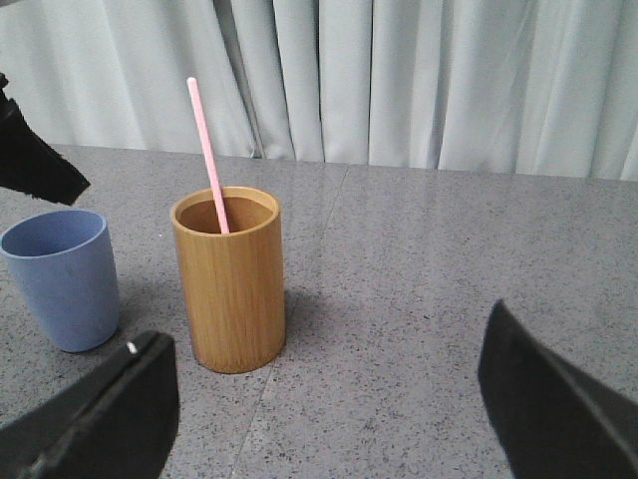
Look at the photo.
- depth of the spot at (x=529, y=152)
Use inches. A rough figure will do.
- 29 in.
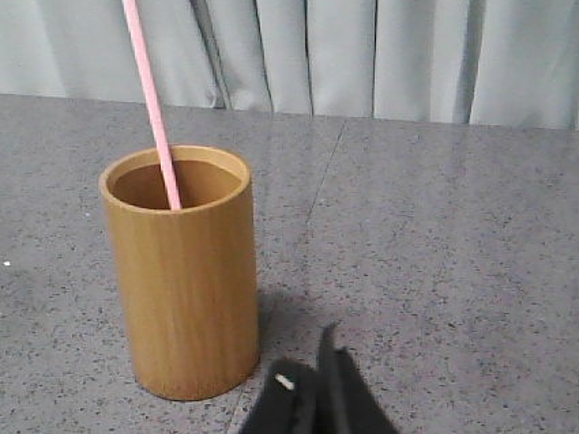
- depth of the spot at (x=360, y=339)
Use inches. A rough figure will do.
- 17 in.
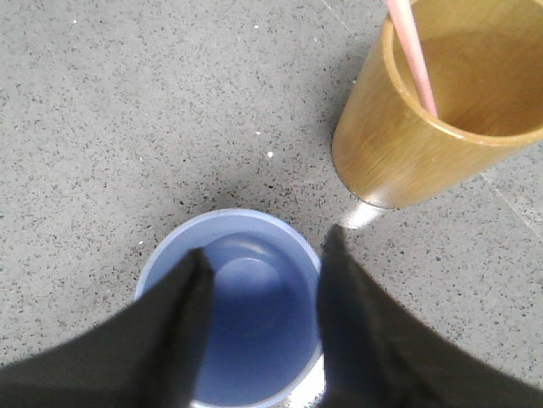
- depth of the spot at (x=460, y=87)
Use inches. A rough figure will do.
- 9 in.
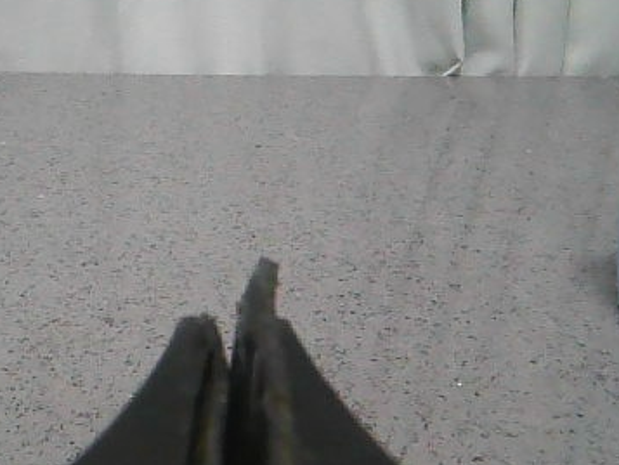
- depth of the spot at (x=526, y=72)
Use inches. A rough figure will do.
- 35 in.
